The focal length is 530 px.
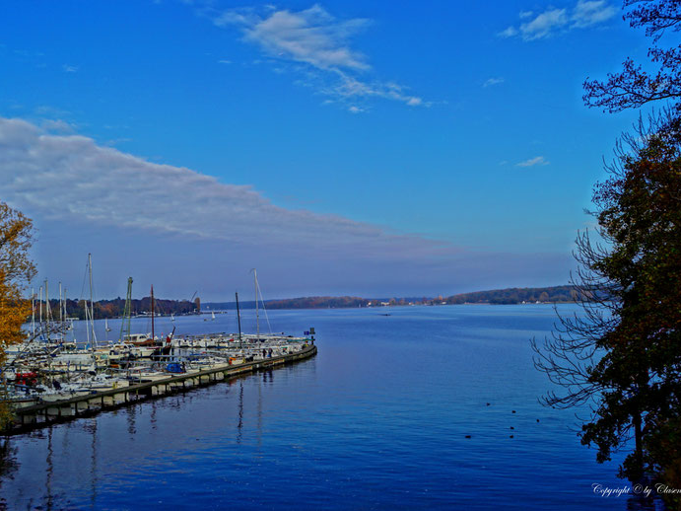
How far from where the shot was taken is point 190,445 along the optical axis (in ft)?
126

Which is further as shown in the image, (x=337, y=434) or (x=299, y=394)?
(x=299, y=394)

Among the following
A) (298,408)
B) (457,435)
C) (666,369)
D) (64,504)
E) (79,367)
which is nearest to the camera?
(666,369)

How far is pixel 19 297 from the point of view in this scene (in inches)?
1037

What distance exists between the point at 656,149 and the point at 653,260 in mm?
4019

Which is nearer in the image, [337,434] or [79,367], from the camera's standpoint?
[337,434]

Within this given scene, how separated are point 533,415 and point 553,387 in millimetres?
17756

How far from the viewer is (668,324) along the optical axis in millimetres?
12242

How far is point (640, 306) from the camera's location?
16.3 metres

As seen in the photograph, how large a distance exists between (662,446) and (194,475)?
24.5 meters

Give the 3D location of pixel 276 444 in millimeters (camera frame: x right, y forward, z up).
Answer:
(-4751, 38738, -13883)

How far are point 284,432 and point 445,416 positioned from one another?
48.7 ft

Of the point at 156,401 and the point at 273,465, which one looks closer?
the point at 273,465

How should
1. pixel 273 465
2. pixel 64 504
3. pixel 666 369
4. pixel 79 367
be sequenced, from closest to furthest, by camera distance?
pixel 666 369
pixel 64 504
pixel 273 465
pixel 79 367

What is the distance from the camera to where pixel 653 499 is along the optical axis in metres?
26.4

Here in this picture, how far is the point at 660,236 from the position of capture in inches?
704

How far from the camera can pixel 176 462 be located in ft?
111

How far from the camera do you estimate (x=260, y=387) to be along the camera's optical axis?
6607 centimetres

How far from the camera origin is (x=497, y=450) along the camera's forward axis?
36.6 metres

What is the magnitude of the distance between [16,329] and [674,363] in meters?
28.9

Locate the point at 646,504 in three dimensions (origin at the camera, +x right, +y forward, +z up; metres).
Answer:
(14.53, 25.87, -11.87)

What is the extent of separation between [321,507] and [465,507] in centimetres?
706

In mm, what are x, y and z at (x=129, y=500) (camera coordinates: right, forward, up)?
(-10756, 26484, -12466)
